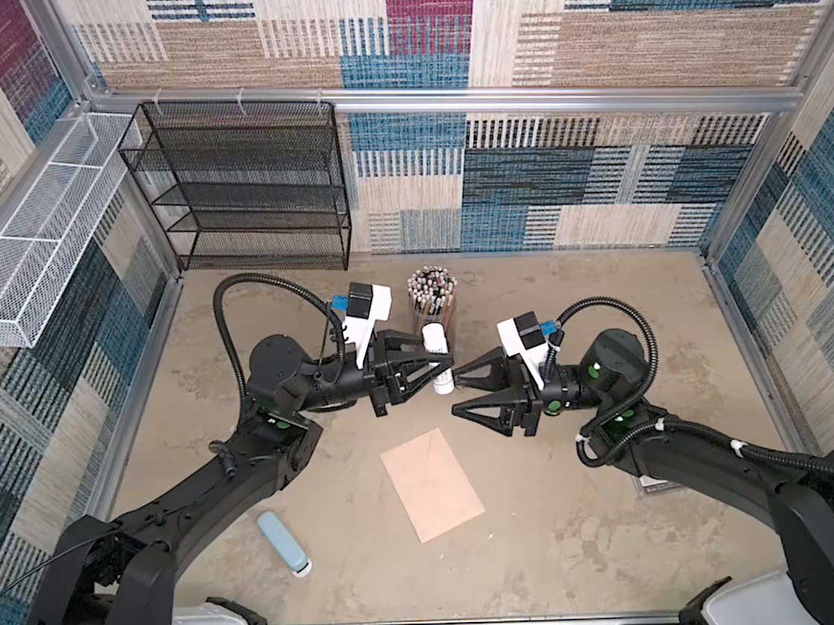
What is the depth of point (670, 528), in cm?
86.0
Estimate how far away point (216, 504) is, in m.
0.67
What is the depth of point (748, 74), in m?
0.95
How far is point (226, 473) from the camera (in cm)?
54.5
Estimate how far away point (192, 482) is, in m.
0.53
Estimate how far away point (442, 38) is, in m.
0.90
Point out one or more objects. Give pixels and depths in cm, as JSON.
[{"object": "pink paper envelope", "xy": [428, 477], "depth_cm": 91.3}, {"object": "black wire mesh shelf", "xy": [232, 185], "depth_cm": 111.4}, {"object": "white wire mesh basket", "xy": [76, 180], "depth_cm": 87.2}]
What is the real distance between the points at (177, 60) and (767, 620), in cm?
108.9
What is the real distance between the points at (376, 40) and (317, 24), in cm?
9.3
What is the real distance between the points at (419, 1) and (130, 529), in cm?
78.6
